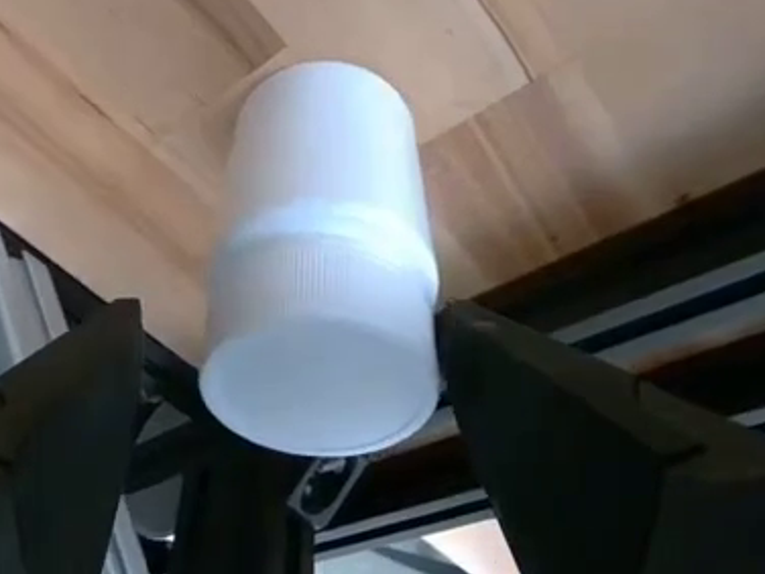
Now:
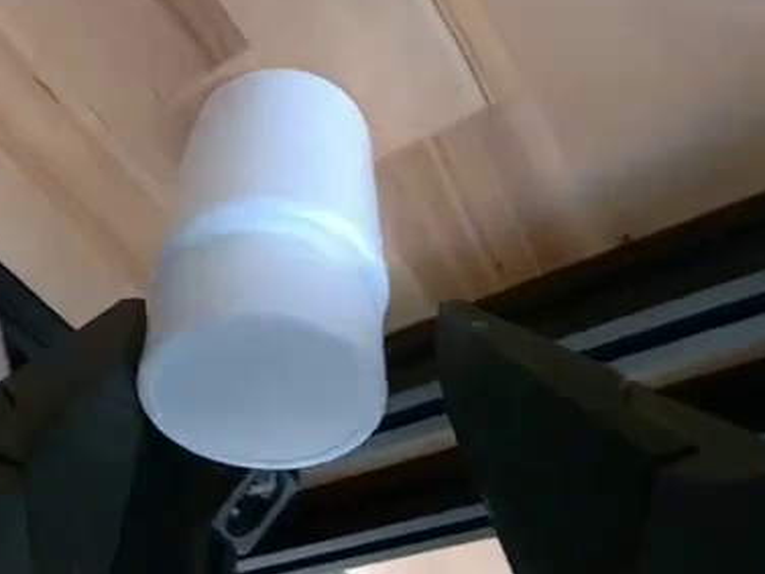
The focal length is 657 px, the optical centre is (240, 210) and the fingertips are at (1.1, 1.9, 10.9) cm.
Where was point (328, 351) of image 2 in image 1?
[377, 347]
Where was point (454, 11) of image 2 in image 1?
out of view
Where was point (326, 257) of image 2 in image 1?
[372, 253]
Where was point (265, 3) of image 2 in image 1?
[298, 1]
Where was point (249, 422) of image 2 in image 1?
[305, 415]
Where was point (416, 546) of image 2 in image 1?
[485, 511]
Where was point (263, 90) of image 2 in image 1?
[301, 87]
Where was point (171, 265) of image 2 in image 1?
[224, 270]
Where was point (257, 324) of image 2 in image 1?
[307, 325]
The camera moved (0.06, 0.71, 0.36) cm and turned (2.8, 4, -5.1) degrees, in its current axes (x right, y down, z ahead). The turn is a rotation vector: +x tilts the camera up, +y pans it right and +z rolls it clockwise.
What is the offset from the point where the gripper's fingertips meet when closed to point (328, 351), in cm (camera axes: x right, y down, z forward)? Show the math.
Match in image 1: (377, 347)
Lens distortion: small
With the camera's turn undone = (377, 347) rotated by (-2.8, -4, 5.1) degrees = (317, 389)
Disparity in y = 389 - 351 = 38 px
Pixels from centre = 389 - 210 = 179 px
Depth = (focal length * move down - pixels from centre * move ahead) / disparity = (657 * 0.71 - 179 * 0.36) / 38 = (466.47 - 64.44) / 38 = 402.03 / 38 = 10.6 cm
Right of the camera = (x - centre x) * depth / focal length = (328 - 240) * 10.6 / 657 = 1.4 cm
Down from the camera = (y - centre y) * depth / focal length = (351 - 210) * 10.6 / 657 = 2.3 cm
From the fingertips = (right, down, depth) - fingertips = (1.4, 2.3, 10.6) - (1.1, 1.9, 10.9) = (0.3, 0.4, -0.3) cm
If I closed now, would that point be between the fingertips? yes
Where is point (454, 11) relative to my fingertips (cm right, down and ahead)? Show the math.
Match in image 1: out of view, so can't triangulate
Depth by eye ~ 13.3 cm
Right of the camera = (x - centre x) * depth / focal length = (454 - 240) * 13.3 / 657 = 4.3 cm
Down from the camera = (y - centre y) * depth / focal length = (11 - 210) * 13.3 / 657 = -4.0 cm
From the fingertips = (right, down, depth) - fingertips = (4.3, -4.0, 13.3) - (1.1, 1.9, 10.9) = (3.2, -5.9, 2.4) cm
If I closed now, would that point be between the fingertips? no
